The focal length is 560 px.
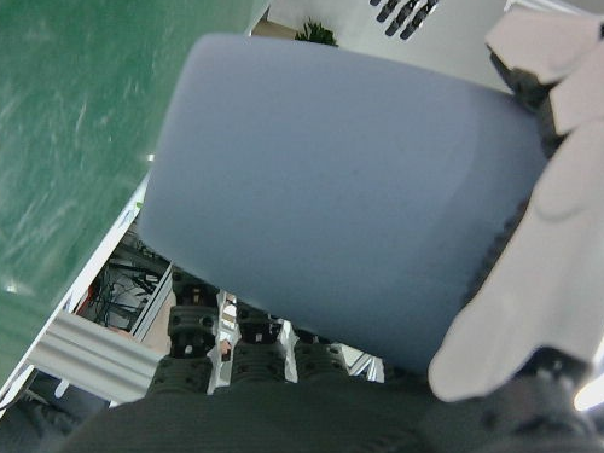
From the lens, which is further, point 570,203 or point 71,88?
point 71,88

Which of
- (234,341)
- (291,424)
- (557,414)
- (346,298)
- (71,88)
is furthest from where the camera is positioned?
(71,88)

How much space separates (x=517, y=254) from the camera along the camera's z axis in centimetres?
8.5

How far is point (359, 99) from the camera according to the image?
0.11 m

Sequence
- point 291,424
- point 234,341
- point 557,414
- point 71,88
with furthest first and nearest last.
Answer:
point 71,88
point 234,341
point 291,424
point 557,414

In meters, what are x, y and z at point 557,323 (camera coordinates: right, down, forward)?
(0.033, 0.013, 0.075)

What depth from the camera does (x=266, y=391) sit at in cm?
10.5

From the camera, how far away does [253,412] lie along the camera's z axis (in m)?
0.10

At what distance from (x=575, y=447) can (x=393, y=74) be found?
0.08 meters

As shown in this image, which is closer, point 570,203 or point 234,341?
point 570,203

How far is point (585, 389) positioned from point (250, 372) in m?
0.12

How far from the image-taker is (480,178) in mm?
106

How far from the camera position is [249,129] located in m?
0.12

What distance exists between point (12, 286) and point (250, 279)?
0.839 ft

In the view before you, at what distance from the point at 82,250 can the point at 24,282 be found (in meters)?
0.07

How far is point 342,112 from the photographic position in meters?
0.11

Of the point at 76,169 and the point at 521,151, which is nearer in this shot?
the point at 521,151

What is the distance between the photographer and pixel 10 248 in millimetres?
302

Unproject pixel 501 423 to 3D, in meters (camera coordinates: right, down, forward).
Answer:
(0.026, 0.026, 0.074)

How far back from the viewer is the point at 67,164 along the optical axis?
335mm

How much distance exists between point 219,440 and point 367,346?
48mm

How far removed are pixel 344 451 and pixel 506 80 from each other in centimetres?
7.6

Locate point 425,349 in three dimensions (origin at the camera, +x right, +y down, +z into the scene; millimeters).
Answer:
(26, 26, 121)
